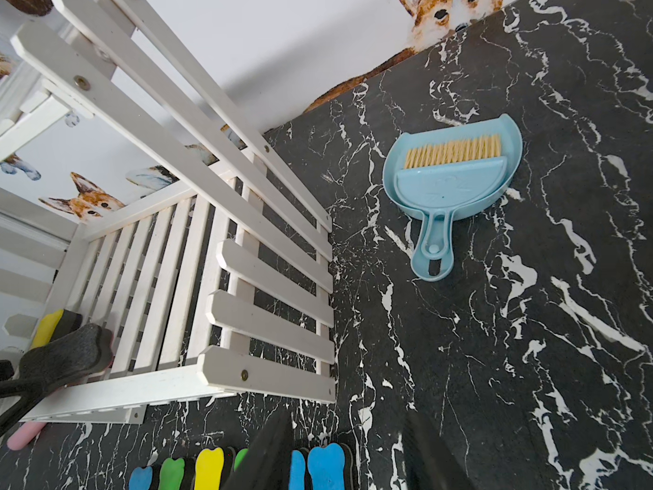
* **camera proximity the spot at 138,75 vs the spot at 69,235:** The spot at 138,75.
* **the spot at 546,300 depth estimate:** 25.5 cm.
* **the spot at 614,229 z distance from camera:** 25.0 cm.
* **camera depth of the spot at 35,164:** 67.6 cm.
* **the spot at 577,317 depth:** 23.9 cm.
* **the spot at 368,375 camera depth:** 30.7 cm.
